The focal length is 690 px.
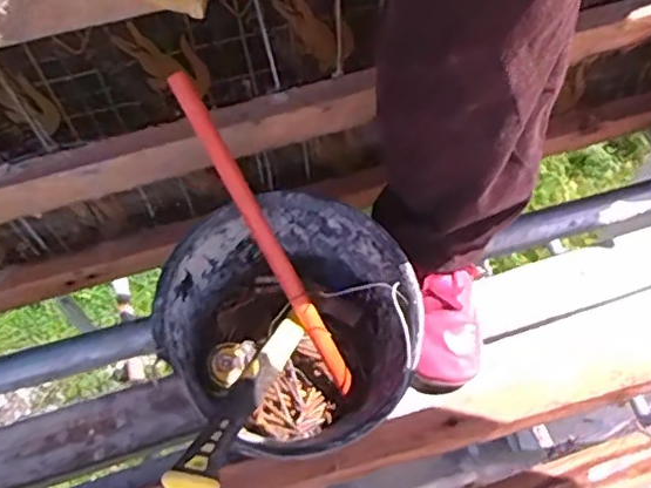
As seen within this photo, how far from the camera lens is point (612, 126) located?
3.366 ft

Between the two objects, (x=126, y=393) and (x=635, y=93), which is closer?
(x=126, y=393)

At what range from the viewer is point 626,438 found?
77.0 centimetres

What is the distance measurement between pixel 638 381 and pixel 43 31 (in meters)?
0.71

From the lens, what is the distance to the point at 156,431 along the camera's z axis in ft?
2.76

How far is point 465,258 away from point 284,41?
0.32 m

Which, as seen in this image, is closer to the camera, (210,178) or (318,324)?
(318,324)

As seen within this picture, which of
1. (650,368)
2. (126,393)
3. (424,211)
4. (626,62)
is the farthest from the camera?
(626,62)

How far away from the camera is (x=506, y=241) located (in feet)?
2.98

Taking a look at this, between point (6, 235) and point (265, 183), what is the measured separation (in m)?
0.34

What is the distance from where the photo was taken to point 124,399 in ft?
2.80

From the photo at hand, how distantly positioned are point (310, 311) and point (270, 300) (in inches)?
3.24

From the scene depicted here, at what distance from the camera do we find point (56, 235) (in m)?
0.95

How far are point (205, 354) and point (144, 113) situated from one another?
28.9 cm

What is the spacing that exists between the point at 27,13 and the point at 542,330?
66.2 cm

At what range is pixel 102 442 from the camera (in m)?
0.83

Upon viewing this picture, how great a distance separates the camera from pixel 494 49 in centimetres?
45.4

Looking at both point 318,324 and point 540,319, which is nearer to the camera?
point 318,324

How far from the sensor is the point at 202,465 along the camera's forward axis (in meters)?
0.57

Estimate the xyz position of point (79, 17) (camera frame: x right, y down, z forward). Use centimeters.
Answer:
(-22.7, -20.9, 64.5)

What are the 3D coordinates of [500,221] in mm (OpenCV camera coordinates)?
(194, -25, 753)

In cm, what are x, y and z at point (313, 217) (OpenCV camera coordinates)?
(-1.3, -2.9, 75.4)

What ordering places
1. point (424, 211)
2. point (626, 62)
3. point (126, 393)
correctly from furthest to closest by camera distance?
point (626, 62) > point (126, 393) > point (424, 211)
